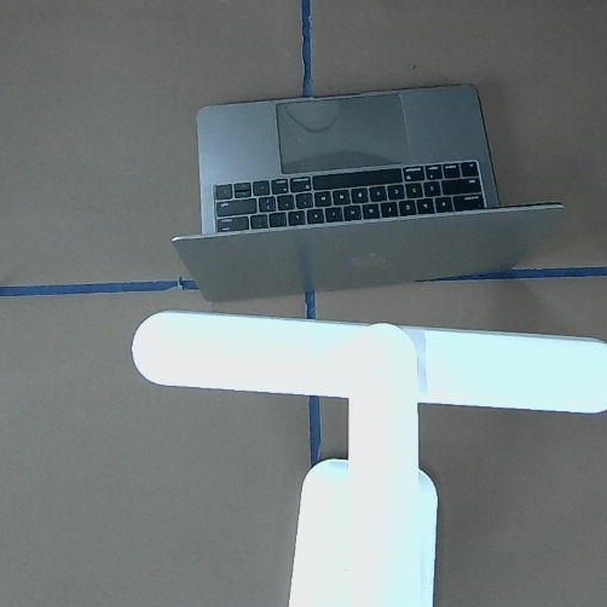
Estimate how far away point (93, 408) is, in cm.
78.1
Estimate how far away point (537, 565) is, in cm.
74.0
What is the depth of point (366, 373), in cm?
46.1
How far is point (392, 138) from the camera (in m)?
0.892
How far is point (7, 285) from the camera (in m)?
0.818
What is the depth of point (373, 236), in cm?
65.1
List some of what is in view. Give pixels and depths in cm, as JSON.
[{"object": "grey open laptop", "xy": [267, 210], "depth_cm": 85.2}, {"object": "white desk lamp", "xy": [365, 533], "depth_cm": 42.2}]
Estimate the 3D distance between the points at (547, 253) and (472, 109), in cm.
17.8
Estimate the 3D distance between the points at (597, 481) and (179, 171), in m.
0.513
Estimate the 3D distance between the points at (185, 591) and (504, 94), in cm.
58.6
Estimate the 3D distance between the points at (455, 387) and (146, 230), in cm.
47.6
